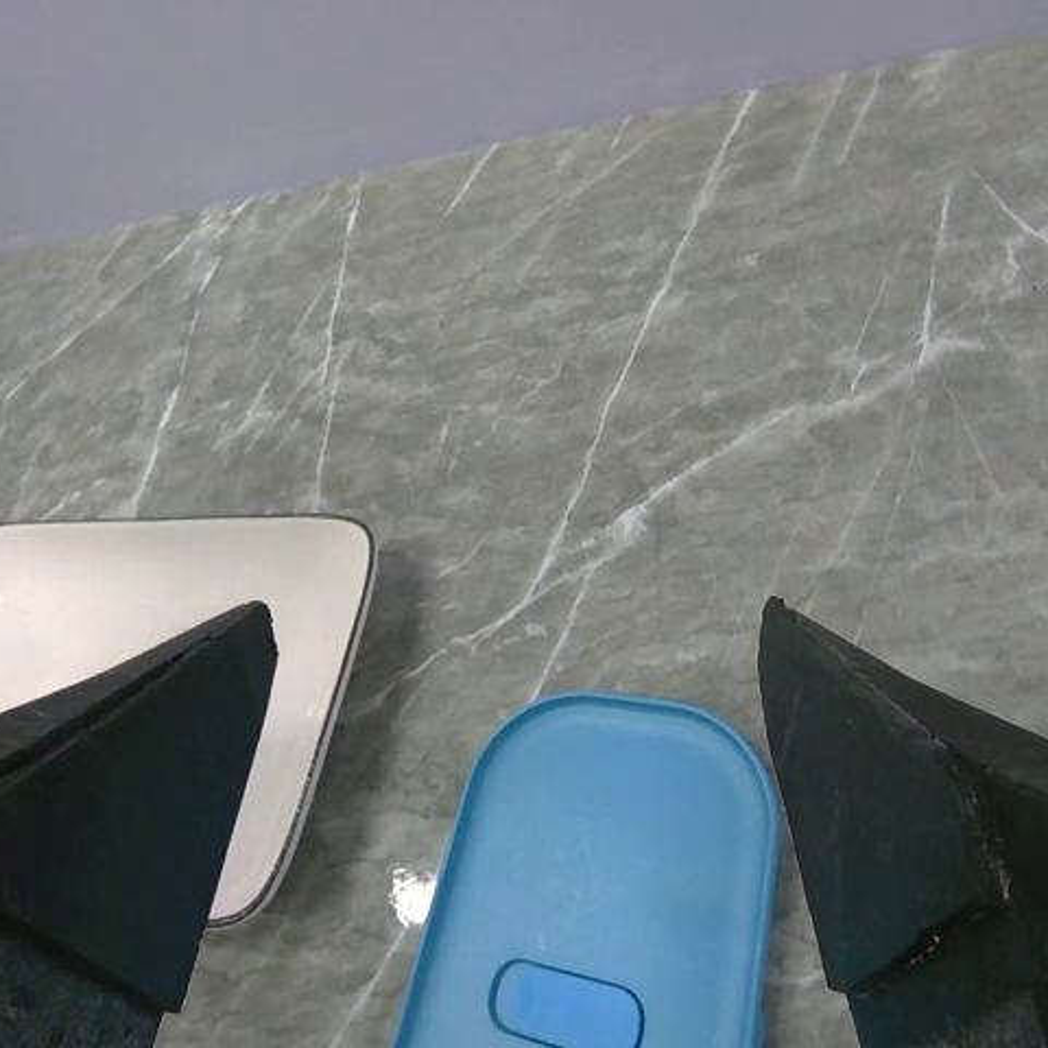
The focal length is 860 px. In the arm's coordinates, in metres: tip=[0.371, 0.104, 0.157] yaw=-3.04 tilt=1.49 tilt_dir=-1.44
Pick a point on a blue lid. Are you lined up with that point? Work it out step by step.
Blue lid: at (599, 918)
Spot straight below the gripper: (685, 832)
Offset right in the image ≈ -0.027 m
Offset up in the image ≈ -0.022 m
Image right, in the arm's axes = (cos(yaw), sin(yaw)) = (cos(-3.04), sin(-3.04)) = (-0.995, -0.101)
Image up, in the arm's axes = (-sin(yaw), cos(yaw)) = (0.101, -0.995)
Move = offset right × image right + offset up × image up = -0.027 × (-0.995, -0.101) + (-0.022) × (0.101, -0.995) = (0.025, 0.025) m
New position = tip + move = (0.371, 0.104) + (0.025, 0.025) = (0.396, 0.129) m
Length of the move = √(0.025² + 0.025²) = 0.035 m
Lined up (within 0.02 m)? 0.035 ≥ 0.02, so no
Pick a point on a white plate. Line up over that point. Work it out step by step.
White plate: at (55, 601)
Spot straight below the gripper: (685, 832)
Offset right in the image ≈ -0.285 m
Offset up in the image ≈ 0.124 m
Image right, in the arm's axes = (cos(yaw), sin(yaw)) = (cos(-3.04), sin(-3.04)) = (-0.995, -0.101)
Image up, in the arm's axes = (-sin(yaw), cos(yaw)) = (0.101, -0.995)
Move = offset right × image right + offset up × image up = -0.285 × (-0.995, -0.101) + 0.124 × (0.101, -0.995) = (0.296, -0.095) m
New position = tip + move = (0.371, 0.104) + (0.296, -0.095) = (0.667, 0.009) m
Length of the move = √(0.296² + (-0.095)²) = 0.311 m
Lined up to begin with (within 0.02 m)? 0.311 ≥ 0.02, so no
